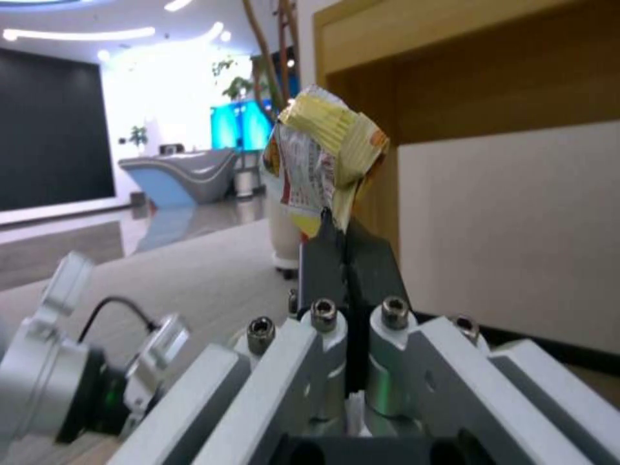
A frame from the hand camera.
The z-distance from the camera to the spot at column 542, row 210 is 1.035 m.
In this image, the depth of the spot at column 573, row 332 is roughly 1.026 m.
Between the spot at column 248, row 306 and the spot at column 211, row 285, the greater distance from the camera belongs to the spot at column 211, row 285.
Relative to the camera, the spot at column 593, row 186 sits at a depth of 0.953 m.
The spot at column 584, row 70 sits 0.704 m from the camera.
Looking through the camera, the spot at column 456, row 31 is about 0.505 m away.
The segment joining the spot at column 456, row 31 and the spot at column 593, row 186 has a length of 0.782 m.
